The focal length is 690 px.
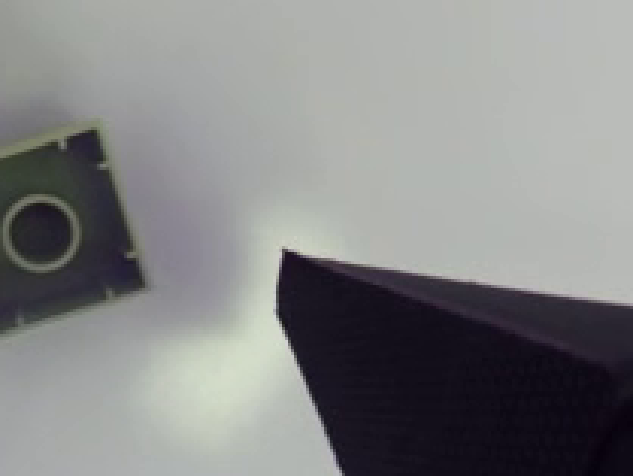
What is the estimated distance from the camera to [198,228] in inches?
5.55

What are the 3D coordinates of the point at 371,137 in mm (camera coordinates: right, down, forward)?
(13, -22, 154)

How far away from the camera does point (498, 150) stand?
17.0cm

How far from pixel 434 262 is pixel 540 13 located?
0.230 ft

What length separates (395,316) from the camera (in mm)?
83

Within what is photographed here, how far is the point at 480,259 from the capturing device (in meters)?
0.17

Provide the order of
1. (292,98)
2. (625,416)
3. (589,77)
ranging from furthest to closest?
(589,77) > (292,98) > (625,416)

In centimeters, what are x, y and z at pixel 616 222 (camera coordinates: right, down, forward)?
(9.0, 0.0, 19.2)

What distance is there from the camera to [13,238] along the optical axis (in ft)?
0.35

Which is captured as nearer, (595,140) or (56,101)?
(56,101)

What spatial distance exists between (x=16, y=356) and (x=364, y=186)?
0.272 feet

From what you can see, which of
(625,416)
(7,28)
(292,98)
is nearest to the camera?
(625,416)

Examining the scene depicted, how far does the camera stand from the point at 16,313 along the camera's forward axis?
0.361ft

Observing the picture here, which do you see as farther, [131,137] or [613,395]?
[131,137]

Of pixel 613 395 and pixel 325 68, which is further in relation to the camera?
pixel 325 68

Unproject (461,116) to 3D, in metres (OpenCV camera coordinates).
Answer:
(0.036, -0.027, 0.164)

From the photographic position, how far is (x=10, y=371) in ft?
0.43

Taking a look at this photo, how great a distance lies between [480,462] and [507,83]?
12.1 centimetres

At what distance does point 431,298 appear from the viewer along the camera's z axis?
0.08 m

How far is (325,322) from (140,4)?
0.07 m

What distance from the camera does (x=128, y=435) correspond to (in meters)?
0.14

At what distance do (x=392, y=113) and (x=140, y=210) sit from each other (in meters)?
0.06
